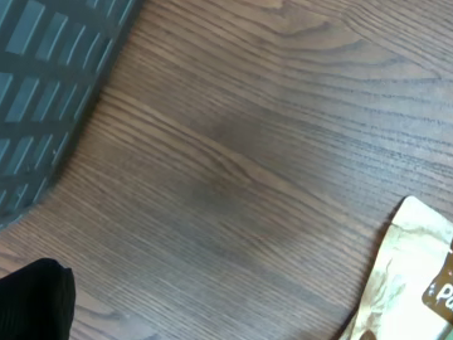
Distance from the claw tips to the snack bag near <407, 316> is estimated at 246 millimeters.
